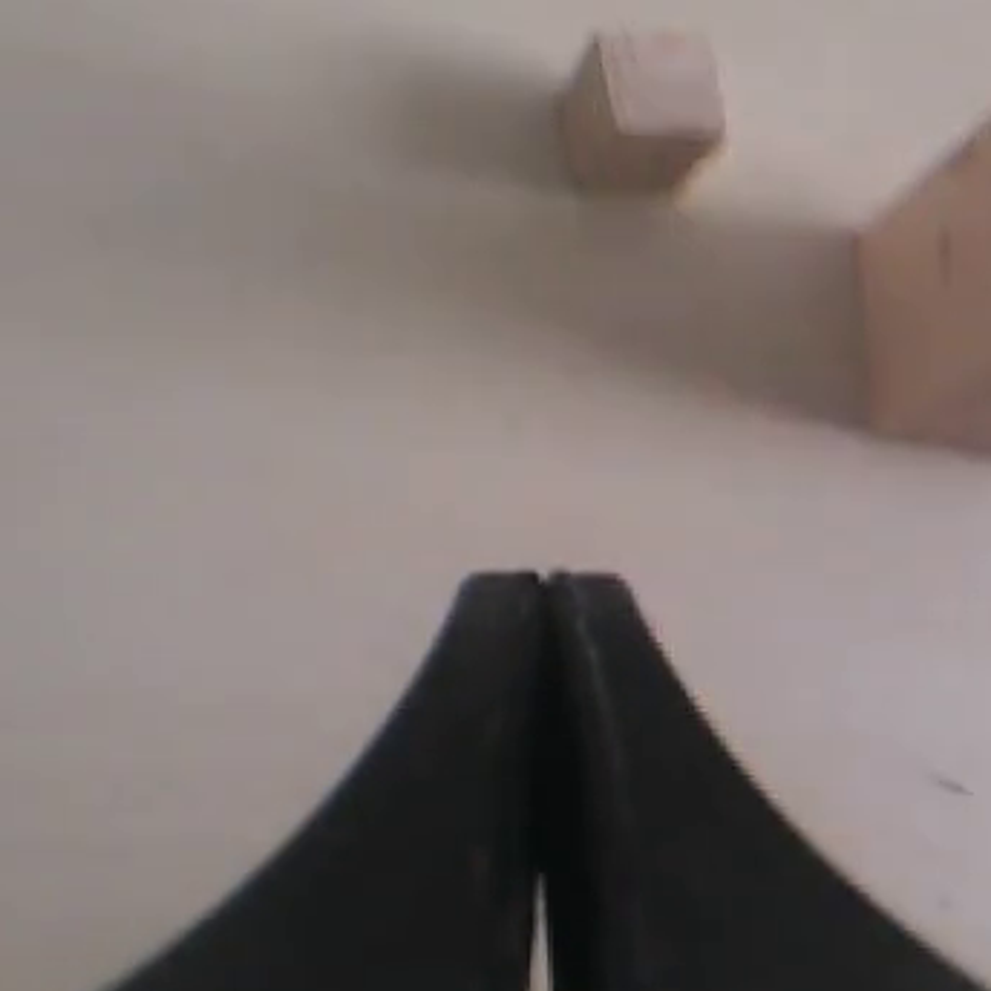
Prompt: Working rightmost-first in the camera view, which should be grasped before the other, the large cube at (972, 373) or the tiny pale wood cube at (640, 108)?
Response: The large cube.

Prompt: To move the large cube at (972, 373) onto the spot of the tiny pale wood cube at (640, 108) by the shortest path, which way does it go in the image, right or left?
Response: Left.

